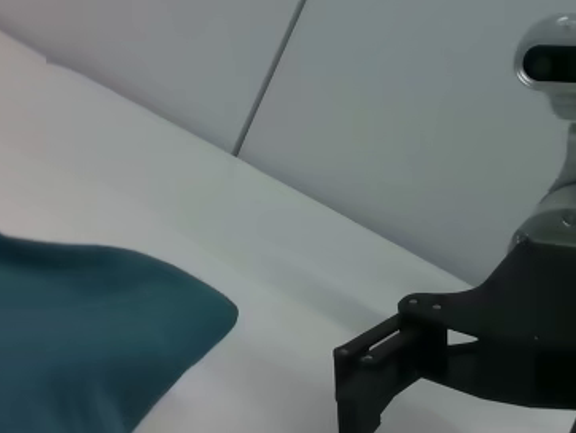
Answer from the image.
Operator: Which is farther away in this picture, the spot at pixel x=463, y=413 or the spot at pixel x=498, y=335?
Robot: spot at pixel x=463, y=413
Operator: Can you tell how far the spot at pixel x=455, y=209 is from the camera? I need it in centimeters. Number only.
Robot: 83.1
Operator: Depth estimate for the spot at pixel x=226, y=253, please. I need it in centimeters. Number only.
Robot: 62.3
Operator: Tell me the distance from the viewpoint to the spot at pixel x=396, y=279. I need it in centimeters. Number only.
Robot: 73.6
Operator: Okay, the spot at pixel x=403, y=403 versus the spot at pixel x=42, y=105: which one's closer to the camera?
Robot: spot at pixel x=403, y=403
